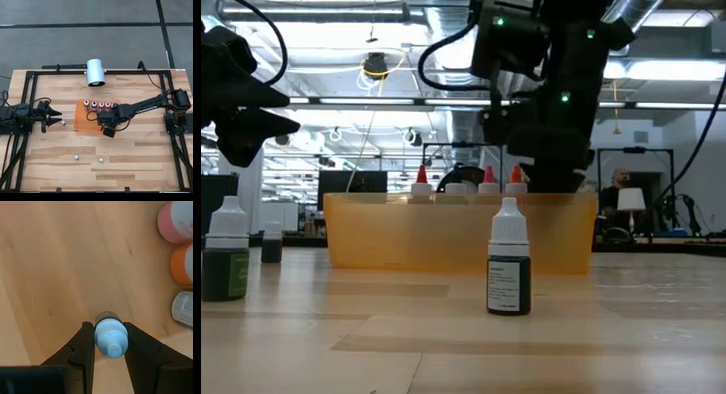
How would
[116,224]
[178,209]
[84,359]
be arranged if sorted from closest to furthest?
[84,359] → [178,209] → [116,224]

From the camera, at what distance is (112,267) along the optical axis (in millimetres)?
138

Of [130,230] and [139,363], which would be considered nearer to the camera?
[139,363]

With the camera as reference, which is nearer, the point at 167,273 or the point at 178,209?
the point at 178,209

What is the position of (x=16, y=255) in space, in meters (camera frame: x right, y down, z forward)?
(-0.059, -0.031, 0.127)

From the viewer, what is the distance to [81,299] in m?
0.137

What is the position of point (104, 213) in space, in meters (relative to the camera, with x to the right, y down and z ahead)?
(0.006, -0.064, 0.134)

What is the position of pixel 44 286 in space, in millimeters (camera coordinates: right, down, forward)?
(-40, -8, 132)

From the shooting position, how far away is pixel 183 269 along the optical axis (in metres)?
0.129

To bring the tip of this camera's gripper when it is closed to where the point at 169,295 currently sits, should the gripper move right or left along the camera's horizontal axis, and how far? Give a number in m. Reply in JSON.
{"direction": "right", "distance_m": 0.054}

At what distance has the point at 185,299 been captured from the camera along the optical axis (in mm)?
138

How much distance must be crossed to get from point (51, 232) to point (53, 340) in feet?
0.271

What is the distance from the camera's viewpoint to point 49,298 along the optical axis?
0.436ft

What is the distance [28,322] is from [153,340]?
3.70 inches

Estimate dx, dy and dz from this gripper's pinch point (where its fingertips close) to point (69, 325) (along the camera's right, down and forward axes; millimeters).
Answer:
(-29, 3, 28)

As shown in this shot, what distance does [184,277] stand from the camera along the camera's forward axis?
0.131m

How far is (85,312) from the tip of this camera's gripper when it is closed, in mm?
34

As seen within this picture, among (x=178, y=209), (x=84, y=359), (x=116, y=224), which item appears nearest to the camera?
(x=84, y=359)

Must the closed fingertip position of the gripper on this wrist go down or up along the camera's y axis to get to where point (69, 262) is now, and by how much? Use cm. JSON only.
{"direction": "up", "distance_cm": 4.6}

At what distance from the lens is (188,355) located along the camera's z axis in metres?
0.155

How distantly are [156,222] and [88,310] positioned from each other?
0.290 feet

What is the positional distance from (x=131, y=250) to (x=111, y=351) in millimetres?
89

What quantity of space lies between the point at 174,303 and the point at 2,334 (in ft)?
0.459

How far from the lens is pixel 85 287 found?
13.6 centimetres

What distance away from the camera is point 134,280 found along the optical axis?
5.57 inches

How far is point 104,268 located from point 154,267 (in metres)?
0.041

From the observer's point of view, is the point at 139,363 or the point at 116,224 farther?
the point at 116,224
